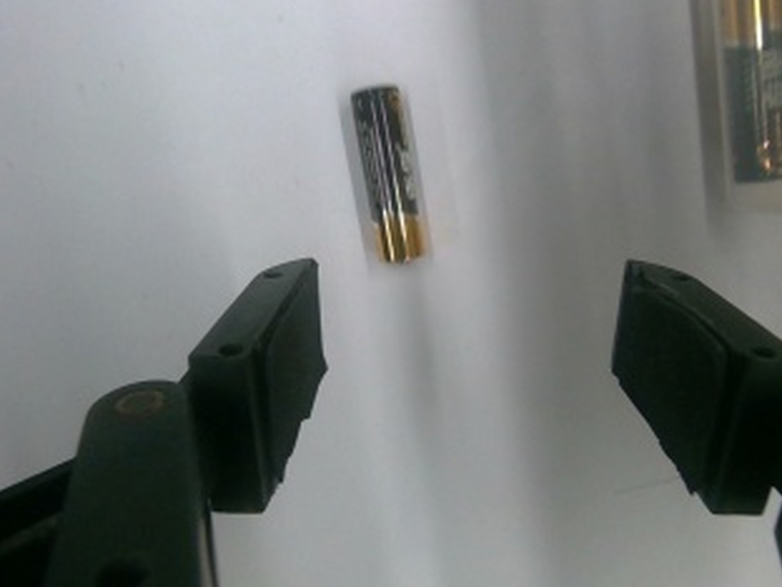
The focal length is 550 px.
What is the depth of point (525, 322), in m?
0.180
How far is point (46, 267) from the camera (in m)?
0.162
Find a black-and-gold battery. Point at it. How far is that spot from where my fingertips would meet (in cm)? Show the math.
Where the fingertips would meet: pixel (468, 317), depth ≈ 11.2 cm
Black-and-gold battery: pixel (384, 129), depth ≈ 15.1 cm
Forward = object depth − fingertip depth = 15.1 − 11.2 = 3.9 cm
Right of the fingertips ≈ -2.0 cm
Down from the fingertips ≈ -5.0 cm
Straight-line distance = √(forward² + right² + down²) = √(3.9² + (-2.0)² + (-5.0)²) = 6.6 cm
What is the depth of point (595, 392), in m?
0.187
